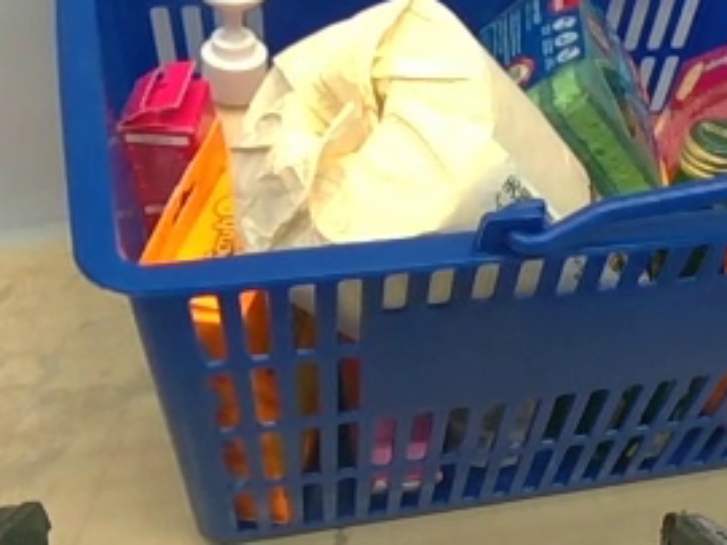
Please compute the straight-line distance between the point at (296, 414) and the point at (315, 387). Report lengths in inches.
0.5 inches
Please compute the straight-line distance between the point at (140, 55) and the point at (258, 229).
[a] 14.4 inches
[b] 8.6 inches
[b] 8.6 inches
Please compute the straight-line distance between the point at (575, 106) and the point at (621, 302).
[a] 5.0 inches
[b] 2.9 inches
[a] 5.0 inches
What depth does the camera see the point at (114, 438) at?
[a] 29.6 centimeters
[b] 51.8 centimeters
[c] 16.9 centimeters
[b] 51.8 centimeters
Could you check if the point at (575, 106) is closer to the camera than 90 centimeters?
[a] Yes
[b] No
[a] Yes
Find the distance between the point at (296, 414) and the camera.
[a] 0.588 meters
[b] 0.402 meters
[b] 0.402 meters
